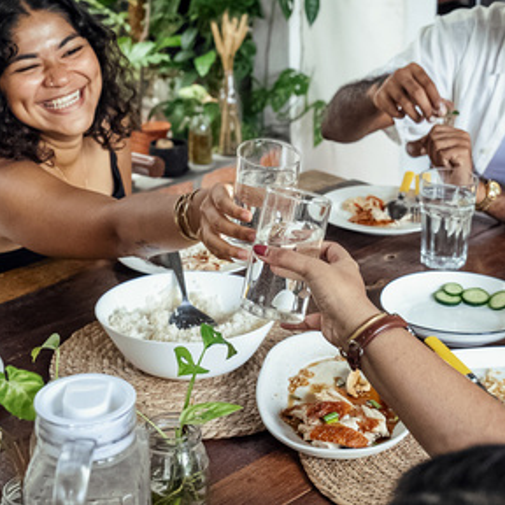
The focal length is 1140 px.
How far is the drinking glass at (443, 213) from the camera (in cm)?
196.9
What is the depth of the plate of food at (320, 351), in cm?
142.8
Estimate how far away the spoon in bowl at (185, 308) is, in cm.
163.2
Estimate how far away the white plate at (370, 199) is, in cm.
221.2
